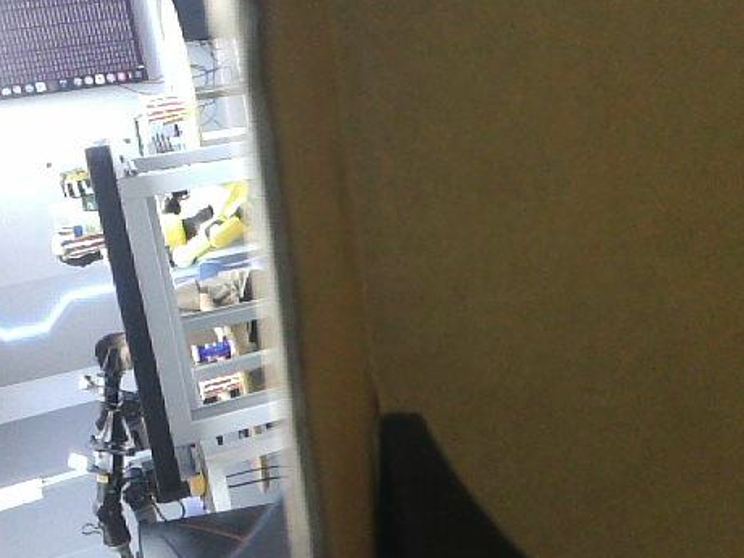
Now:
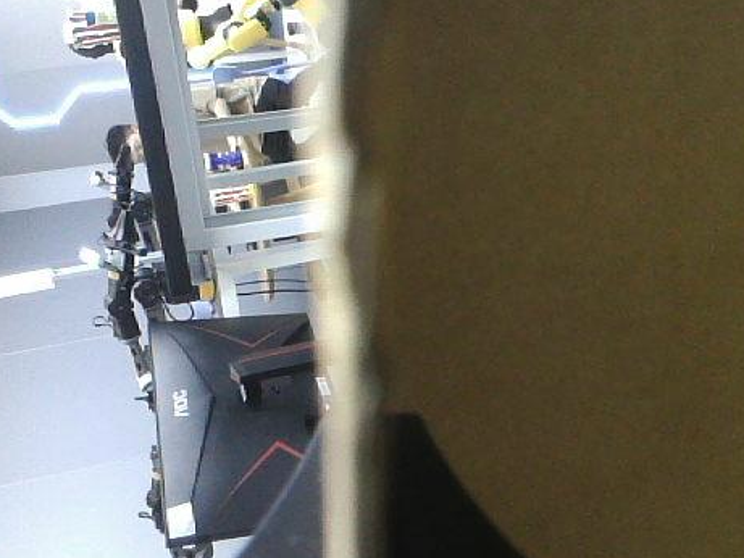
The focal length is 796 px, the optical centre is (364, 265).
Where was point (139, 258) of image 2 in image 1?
[128, 459]
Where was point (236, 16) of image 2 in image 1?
[217, 216]
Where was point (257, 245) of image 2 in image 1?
[248, 432]
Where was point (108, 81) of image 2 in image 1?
[97, 286]
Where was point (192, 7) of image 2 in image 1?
[176, 211]
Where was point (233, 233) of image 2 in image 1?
[222, 422]
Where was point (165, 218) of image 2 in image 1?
[152, 415]
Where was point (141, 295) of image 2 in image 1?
[130, 497]
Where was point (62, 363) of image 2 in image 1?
out of view
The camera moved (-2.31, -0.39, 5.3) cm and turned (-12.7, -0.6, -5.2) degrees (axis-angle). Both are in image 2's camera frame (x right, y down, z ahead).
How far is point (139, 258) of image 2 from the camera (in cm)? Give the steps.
Match in image 1: (128, 459)
Lens distortion: small
Corrected for the turn = (128, 459) rotated by (12.7, 0.6, 5.2) degrees = (135, 258)
Parallax in x = 135 − 139 = -4 px, too small to triangulate
Estimated depth ≈ 180.0 cm
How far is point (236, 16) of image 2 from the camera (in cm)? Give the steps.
Match in image 1: (217, 216)
Lens distortion: small
Corrected for the turn = (217, 216) rotated by (12.7, 0.6, 5.2) degrees = (233, 20)
Parallax in y = 20 − 16 = 4 px, too small to triangulate
Estimated depth ≈ 333.9 cm
